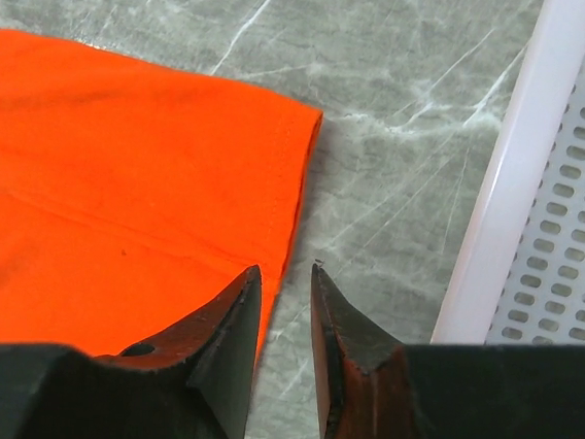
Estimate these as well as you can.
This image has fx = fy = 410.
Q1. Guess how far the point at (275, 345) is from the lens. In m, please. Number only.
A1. 0.223

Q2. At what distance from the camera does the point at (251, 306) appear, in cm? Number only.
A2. 13.0

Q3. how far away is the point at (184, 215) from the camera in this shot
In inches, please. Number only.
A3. 8.5

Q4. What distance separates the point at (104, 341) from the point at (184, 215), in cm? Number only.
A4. 8.9

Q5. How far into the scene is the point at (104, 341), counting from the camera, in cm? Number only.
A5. 23.0

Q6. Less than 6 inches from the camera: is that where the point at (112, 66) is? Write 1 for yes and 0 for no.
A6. 0

